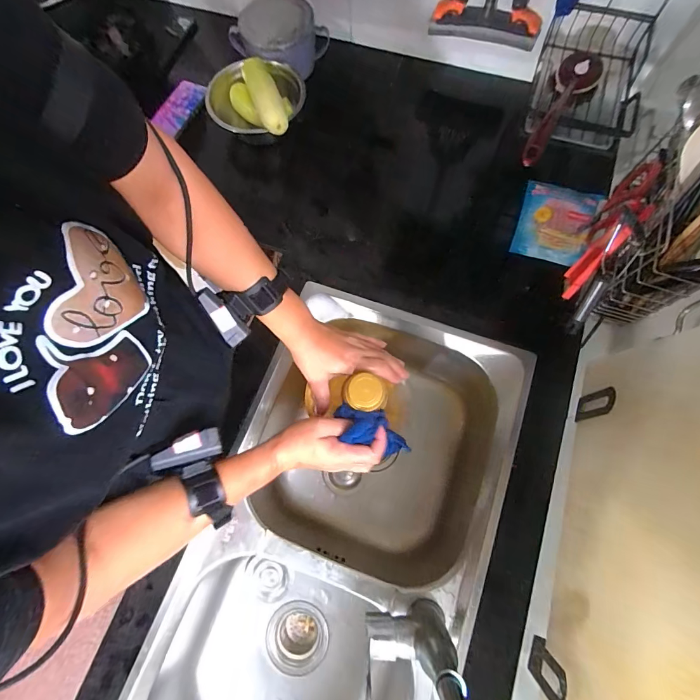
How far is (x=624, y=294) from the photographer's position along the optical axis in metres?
0.429

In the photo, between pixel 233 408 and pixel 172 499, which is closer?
pixel 172 499

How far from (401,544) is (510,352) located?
0.372 metres

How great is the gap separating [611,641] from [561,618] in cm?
6.2

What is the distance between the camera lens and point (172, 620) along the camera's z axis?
19.54 inches

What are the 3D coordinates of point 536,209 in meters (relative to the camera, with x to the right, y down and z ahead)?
(0.334, -0.251, 0.647)

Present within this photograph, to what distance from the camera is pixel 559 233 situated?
627 mm

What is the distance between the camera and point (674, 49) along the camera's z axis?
640mm

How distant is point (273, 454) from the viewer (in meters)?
0.407

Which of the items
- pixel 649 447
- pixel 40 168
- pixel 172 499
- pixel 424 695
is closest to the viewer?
pixel 40 168

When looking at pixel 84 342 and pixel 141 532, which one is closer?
pixel 84 342

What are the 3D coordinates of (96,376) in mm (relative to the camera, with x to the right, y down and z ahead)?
(-175, 18, 251)

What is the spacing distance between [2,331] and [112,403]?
0.260 feet

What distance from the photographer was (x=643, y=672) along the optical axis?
0.259 m

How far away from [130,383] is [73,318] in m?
0.064

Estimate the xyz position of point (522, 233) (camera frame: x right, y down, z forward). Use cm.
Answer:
(30.6, -20.7, 64.2)

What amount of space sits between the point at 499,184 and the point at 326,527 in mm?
760

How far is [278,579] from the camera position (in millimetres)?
646

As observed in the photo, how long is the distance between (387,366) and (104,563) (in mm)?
343

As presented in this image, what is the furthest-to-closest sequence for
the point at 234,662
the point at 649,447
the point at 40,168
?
the point at 234,662, the point at 649,447, the point at 40,168

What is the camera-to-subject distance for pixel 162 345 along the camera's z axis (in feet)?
1.062

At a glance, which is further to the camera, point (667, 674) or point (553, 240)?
point (553, 240)

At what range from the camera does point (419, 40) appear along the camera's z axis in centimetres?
75.5
